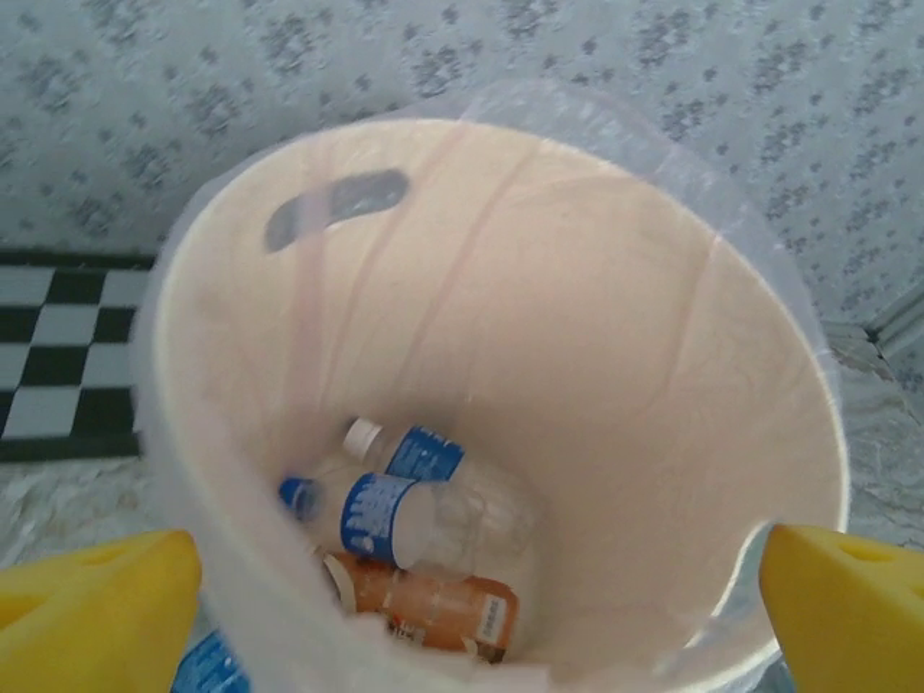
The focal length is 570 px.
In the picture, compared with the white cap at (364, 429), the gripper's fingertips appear lower.
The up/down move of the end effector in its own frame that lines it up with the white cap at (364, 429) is 17.3 cm down.
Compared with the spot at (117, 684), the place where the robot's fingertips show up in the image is higher.
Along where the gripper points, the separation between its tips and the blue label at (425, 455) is 27.2 cm.
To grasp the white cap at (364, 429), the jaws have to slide left.
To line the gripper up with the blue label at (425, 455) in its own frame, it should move 3.7 cm left and 17.9 cm down.
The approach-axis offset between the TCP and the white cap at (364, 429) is 29.6 cm.
